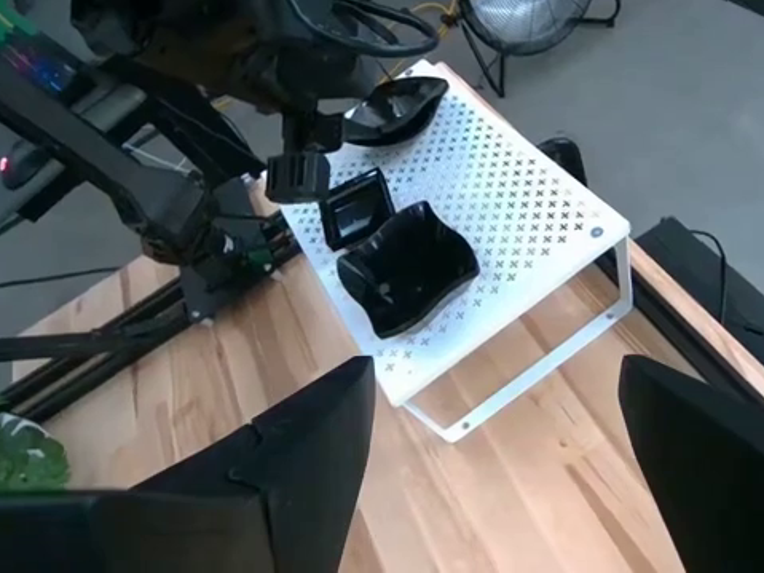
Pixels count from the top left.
| the black dish @ 412,262 width | 8.6 cm |
